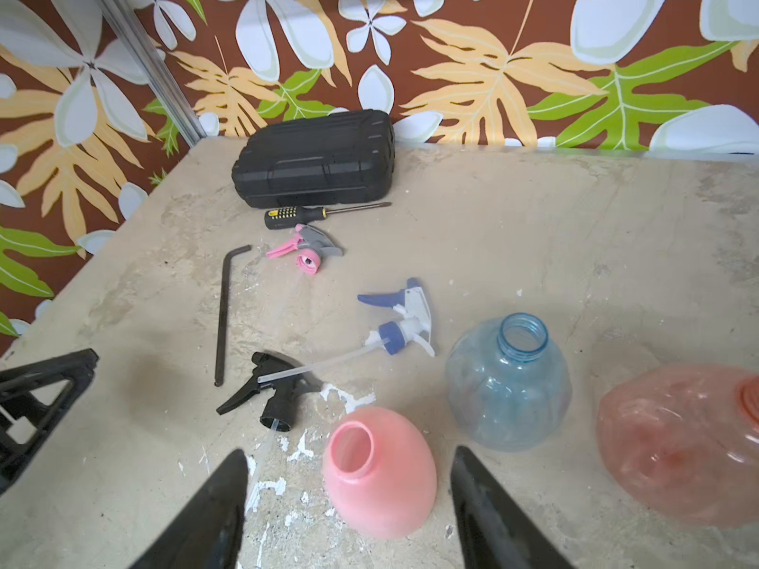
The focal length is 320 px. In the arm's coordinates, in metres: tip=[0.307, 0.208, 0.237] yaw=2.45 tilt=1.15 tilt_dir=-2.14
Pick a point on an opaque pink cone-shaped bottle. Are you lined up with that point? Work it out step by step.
Opaque pink cone-shaped bottle: pixel (378, 461)
Where the gripper would land if it went straight down: (402, 511)
Offset right in the picture ≈ -0.005 m
Offset up in the picture ≈ 0.018 m
Picture right, in the arm's axes = (cos(yaw), sin(yaw)) = (cos(2.45), sin(2.45)) = (-0.770, 0.638)
Picture up, in the arm's axes = (-sin(yaw), cos(yaw)) = (-0.638, -0.770)
Move = offset right · picture right + offset up · picture up = -0.005 · (-0.770, 0.638) + 0.018 · (-0.638, -0.770) = (-0.008, -0.017) m
Target = tip + move = (0.307, 0.208) + (-0.008, -0.017) = (0.299, 0.191) m
Distance to move = √((-0.008)² + (-0.017)²) = 0.019 m
Lined up (within 0.02 m)? 0.019 < 0.02, so yes
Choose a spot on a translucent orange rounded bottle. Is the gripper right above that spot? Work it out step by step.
Translucent orange rounded bottle: pixel (698, 429)
Where the gripper would land if it went straight down: (402, 511)
Offset right in the picture ≈ 0.174 m
Offset up in the picture ≈ 0.035 m
Picture right, in the arm's axes = (cos(yaw), sin(yaw)) = (cos(2.45), sin(2.45)) = (-0.770, 0.638)
Picture up, in the arm's axes = (-sin(yaw), cos(yaw)) = (-0.638, -0.770)
Move = offset right · picture right + offset up · picture up = 0.174 · (-0.770, 0.638) + 0.035 · (-0.638, -0.770) = (-0.156, 0.084) m
Target = tip + move = (0.307, 0.208) + (-0.156, 0.084) = (0.151, 0.292) m
Distance to move = √((-0.156)² + 0.084²) = 0.177 m
Lined up (within 0.02 m)? 0.177 ≥ 0.02, so no
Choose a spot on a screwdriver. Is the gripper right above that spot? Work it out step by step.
Screwdriver: pixel (283, 218)
Where the gripper would land if it went straight down: (402, 511)
Offset right in the picture ≈ -0.148 m
Offset up in the picture ≈ 0.348 m
Picture right, in the arm's axes = (cos(yaw), sin(yaw)) = (cos(2.45), sin(2.45)) = (-0.770, 0.638)
Picture up, in the arm's axes = (-sin(yaw), cos(yaw)) = (-0.638, -0.770)
Move = offset right · picture right + offset up · picture up = -0.148 · (-0.770, 0.638) + 0.348 · (-0.638, -0.770) = (-0.108, -0.362) m
Target = tip + move = (0.307, 0.208) + (-0.108, -0.362) = (0.199, -0.154) m
Distance to move = √((-0.108)² + (-0.362)²) = 0.378 m
Lined up (within 0.02 m)? 0.378 ≥ 0.02, so no
